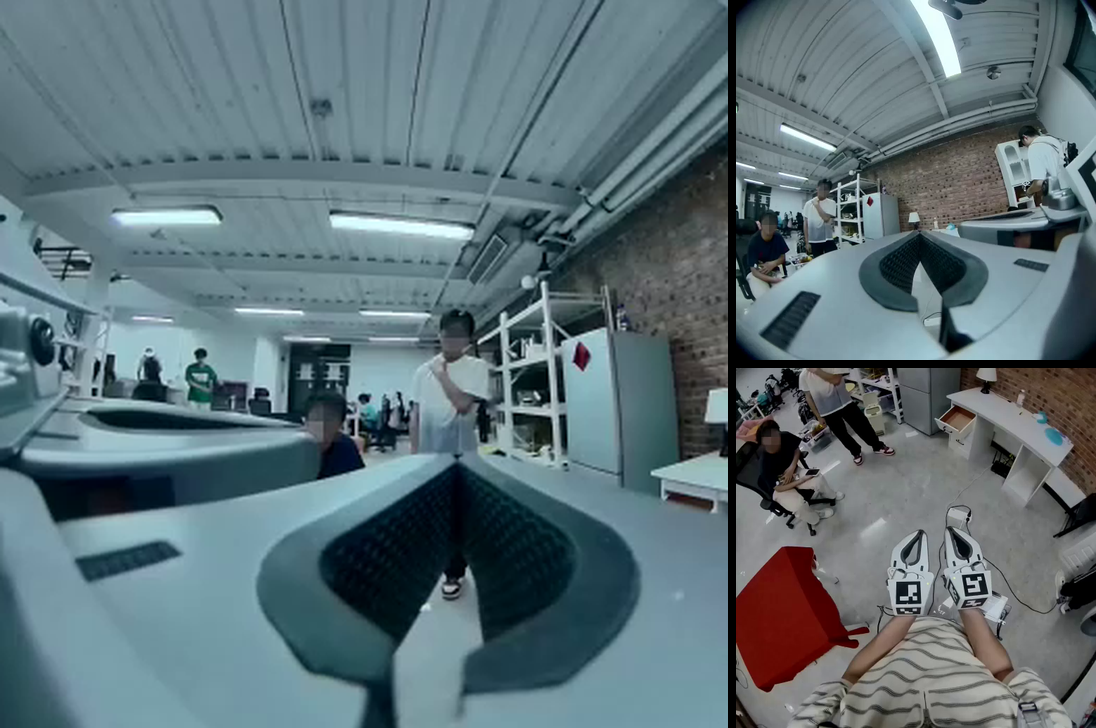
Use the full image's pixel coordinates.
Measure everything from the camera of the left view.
Operator: From this vantage point, how far off is pixel (691, 224)?
Robot: 3.7ft
Operator: Depth estimate for pixel (284, 155), please.
Robot: 7.2ft
Operator: Which has the larger distance to the camera, pixel (358, 150) or pixel (297, 393)?
Robot: pixel (297, 393)
Operator: Tell which is farther away: pixel (517, 368) or pixel (558, 301).
Robot: pixel (517, 368)
